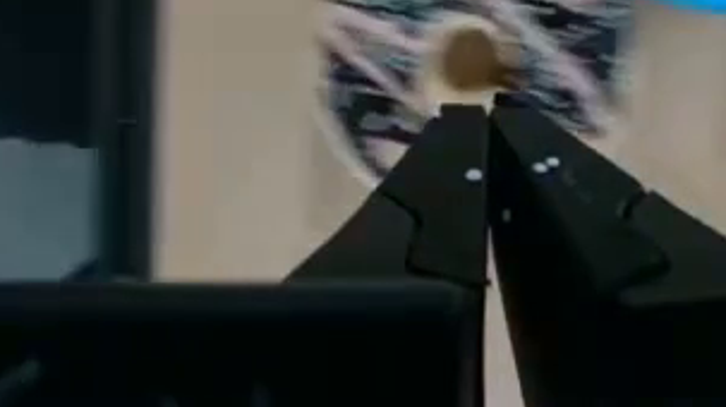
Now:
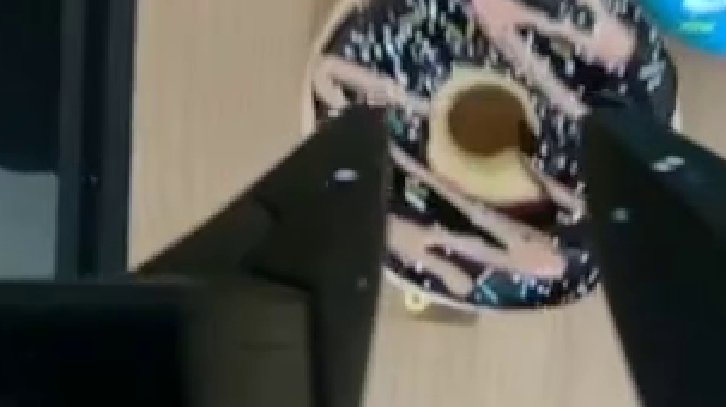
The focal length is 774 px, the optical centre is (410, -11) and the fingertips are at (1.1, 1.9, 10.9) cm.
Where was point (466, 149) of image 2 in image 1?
[455, 85]
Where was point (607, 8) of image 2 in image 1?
out of view
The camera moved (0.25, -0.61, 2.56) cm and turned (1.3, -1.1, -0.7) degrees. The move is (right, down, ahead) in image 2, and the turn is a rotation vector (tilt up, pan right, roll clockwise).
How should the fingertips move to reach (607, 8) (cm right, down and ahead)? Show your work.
In image 1: out of view, so can't triangulate
Estimated depth ≈ 15.3 cm
Right of the camera = (x − centre x) × depth ÷ focal length = (607 − 410) × 15.3 ÷ 774 = 3.9 cm
Down from the camera = (y − centre y) × depth ÷ focal length = (8 − (-11)) × 15.3 ÷ 774 = 0.4 cm
From the fingertips = (right, down, depth) − fingertips = (3.9, 0.4, 15.3) − (1.1, 1.9, 10.9) = (2.8, -1.5, 4.4) cm
Would the fingertips close on that exact spot? no
